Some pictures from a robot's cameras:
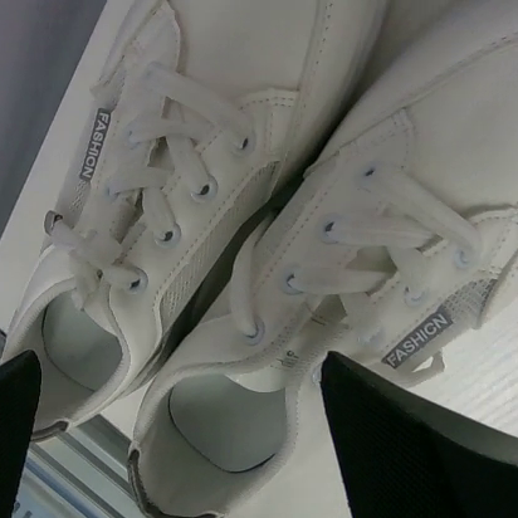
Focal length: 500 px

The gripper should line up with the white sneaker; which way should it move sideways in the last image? Right.
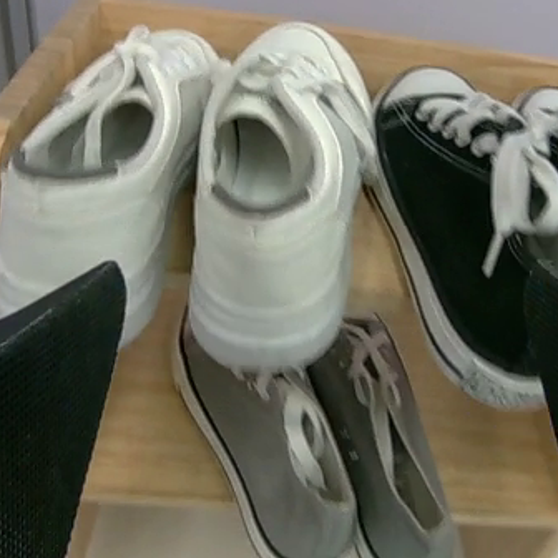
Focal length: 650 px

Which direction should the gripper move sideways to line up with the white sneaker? Left.
